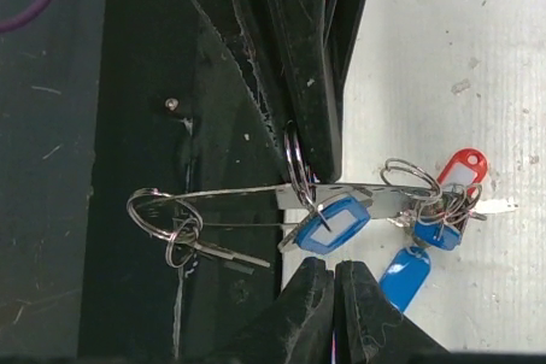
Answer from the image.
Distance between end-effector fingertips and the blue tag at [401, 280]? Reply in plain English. About 0.169 m straight-line.
